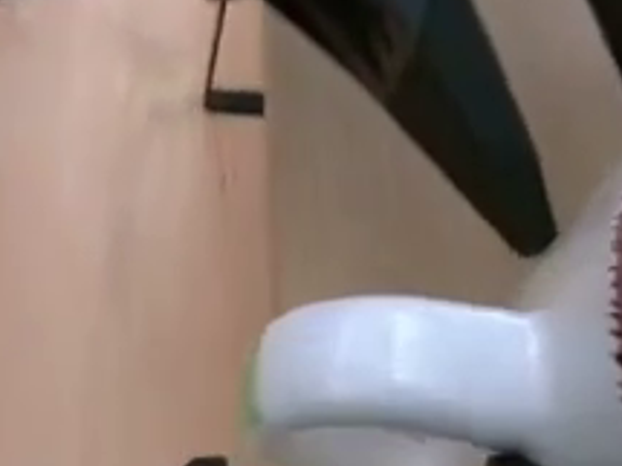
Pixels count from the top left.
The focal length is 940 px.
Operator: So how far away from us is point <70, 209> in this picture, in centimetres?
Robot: 36.4
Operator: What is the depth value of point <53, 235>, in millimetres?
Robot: 357
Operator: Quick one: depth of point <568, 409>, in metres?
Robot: 0.100
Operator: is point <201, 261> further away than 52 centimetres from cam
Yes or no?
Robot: No.
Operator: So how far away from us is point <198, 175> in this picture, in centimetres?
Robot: 38.1
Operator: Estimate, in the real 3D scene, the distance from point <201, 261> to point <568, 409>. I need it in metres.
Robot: 0.272
